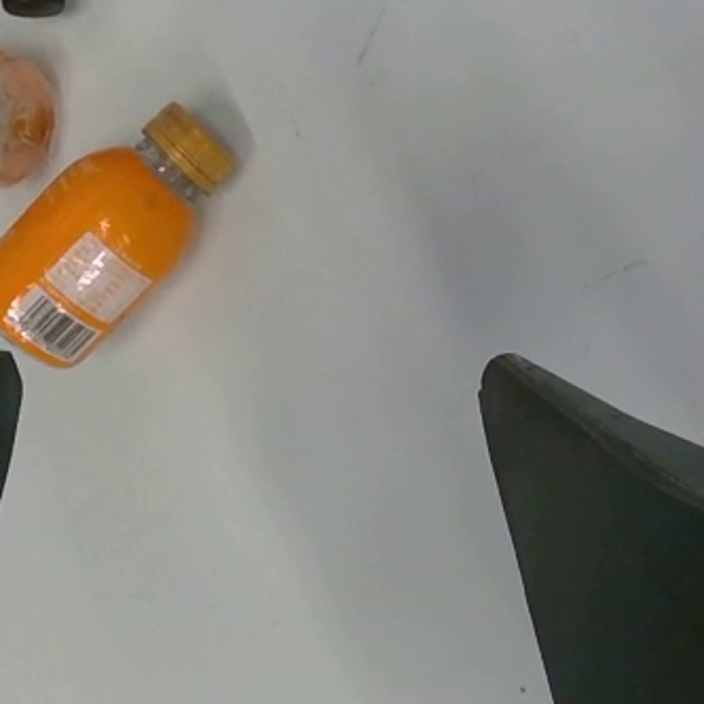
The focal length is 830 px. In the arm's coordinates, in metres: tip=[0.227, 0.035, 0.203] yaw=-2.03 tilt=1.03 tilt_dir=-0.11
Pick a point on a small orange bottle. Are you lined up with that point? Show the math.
Small orange bottle: at (106, 233)
Going straight down, the gripper lands at: (502, 340)
Error right in the picture ≈ -0.138 m
Error up in the picture ≈ 0.043 m
Picture right, in the arm's axes = (cos(yaw), sin(yaw)) = (cos(-2.03), sin(-2.03)) = (-0.443, -0.896)
Picture up, in the arm's axes = (-sin(yaw), cos(yaw)) = (0.896, -0.443)
Move = error right × picture right + error up × picture up = -0.138 × (-0.443, -0.896) + 0.043 × (0.896, -0.443) = (0.100, 0.105) m
Target = tip + move = (0.227, 0.035) + (0.100, 0.105) = (0.327, 0.140) m
Distance to move = √(0.100² + 0.105²) = 0.145 m
Lined up (within 0.02 m)? 0.145 ≥ 0.02, so no
